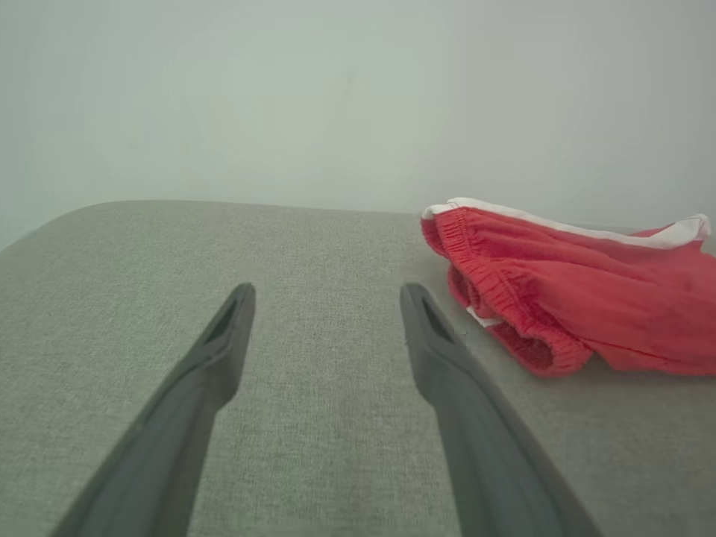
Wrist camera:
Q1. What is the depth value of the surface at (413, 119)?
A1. I'd estimate 0.535 m.

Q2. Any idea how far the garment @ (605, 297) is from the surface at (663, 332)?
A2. Roughly 0.038 m.

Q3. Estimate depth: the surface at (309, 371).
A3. Roughly 0.201 m.

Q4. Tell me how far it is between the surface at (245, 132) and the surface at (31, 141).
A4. I'd say 0.345 m.

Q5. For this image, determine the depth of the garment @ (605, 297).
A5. The garment @ (605, 297) sits about 0.217 m away.

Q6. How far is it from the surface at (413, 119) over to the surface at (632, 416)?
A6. About 0.452 m, straight-line.

